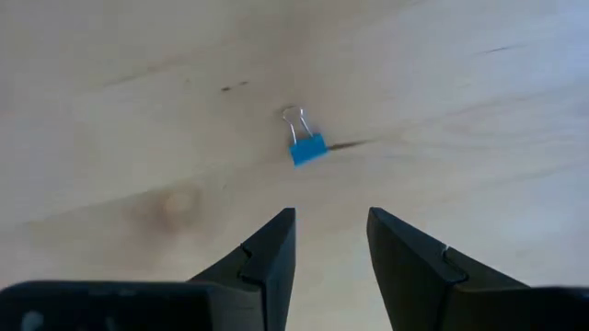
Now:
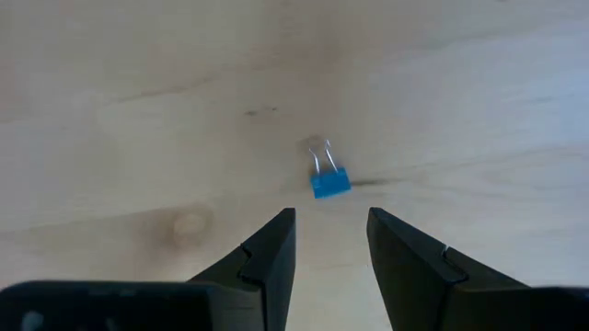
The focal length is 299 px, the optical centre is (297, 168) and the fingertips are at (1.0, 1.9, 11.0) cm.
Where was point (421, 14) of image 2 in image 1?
out of view
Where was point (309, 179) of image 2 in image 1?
[287, 148]
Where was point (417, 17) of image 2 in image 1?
out of view
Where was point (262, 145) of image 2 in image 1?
[239, 119]
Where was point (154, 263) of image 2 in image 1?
[149, 246]
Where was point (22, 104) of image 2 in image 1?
[5, 101]
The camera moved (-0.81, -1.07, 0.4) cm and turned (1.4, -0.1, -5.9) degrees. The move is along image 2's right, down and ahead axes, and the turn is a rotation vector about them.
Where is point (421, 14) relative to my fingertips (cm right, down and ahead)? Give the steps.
Match in image 1: out of view, so can't triangulate
Estimated depth ~ 10.2 cm
Right of the camera = (x - centre x) * depth / focal length = (421 - 297) * 10.2 / 299 = 4.2 cm
Down from the camera = (y - centre y) * depth / focal length = (14 - 168) * 10.2 / 299 = -5.3 cm
From the fingertips = (right, down, depth) - fingertips = (4.2, -5.3, 10.2) - (1.0, 1.9, 11.0) = (3.2, -7.2, -0.8) cm
Is that point where the fingertips would close? no
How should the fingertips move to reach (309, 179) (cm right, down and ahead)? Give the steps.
Match in image 1: (287, 148)
Lens distortion: small
Without the rotation = (287, 148) rotated by (-1.4, 0.1, 5.9) degrees = (289, 154)
Disparity in y = 154 - 179 = -25 px
Pixels from centre = 154 - 168 = -14 px
Depth = (focal length * move down - pixels from centre * move ahead) / disparity = (299 * (-1.07) - (-14) * 0.4) / (-25) = (-319.93 - (-5.6)) / (-25) = -314.33 / (-25) = 12.6 cm
Right of the camera = (x - centre x) * depth / focal length = (309 - 297) * 12.6 / 299 = 0.5 cm
Down from the camera = (y - centre y) * depth / focal length = (179 - 168) * 12.6 / 299 = 0.5 cm
From the fingertips = (right, down, depth) - fingertips = (0.5, 0.5, 12.6) - (1.0, 1.9, 11.0) = (-0.5, -1.4, 1.6) cm
Is that point where the fingertips would close? no
